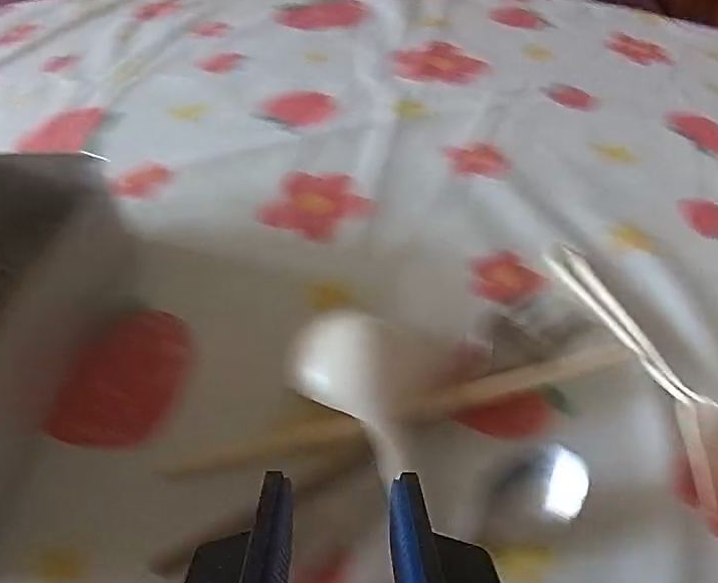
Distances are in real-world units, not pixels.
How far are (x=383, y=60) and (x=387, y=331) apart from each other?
268mm

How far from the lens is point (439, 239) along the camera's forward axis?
0.308 meters

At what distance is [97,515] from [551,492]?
17.6 centimetres

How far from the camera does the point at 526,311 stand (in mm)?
275

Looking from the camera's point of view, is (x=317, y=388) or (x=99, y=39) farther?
(x=99, y=39)

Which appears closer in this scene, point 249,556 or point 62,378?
point 249,556

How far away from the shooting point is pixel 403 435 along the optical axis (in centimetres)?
23.1

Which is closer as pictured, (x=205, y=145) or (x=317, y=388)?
(x=317, y=388)

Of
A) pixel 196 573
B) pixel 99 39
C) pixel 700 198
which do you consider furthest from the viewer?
pixel 99 39

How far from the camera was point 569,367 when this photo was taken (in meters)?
0.253

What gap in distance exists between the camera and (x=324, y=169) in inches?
13.74

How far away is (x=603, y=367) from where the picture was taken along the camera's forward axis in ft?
0.829

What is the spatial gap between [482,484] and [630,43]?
421 millimetres

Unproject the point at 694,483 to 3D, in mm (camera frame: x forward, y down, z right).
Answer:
(213, 74, 135)

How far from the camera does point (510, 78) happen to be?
41.7cm

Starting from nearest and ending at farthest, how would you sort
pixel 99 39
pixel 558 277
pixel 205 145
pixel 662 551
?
pixel 662 551 < pixel 558 277 < pixel 205 145 < pixel 99 39

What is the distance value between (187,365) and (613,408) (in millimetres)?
183

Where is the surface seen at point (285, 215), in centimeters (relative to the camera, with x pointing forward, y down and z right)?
(32.4, -4.0, -3.9)

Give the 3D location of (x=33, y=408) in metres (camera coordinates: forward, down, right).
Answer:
(0.231, 0.047, -0.136)

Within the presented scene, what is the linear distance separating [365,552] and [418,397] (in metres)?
0.066

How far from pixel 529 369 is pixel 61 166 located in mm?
249

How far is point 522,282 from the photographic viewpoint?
0.286 meters

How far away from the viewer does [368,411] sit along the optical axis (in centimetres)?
22.4
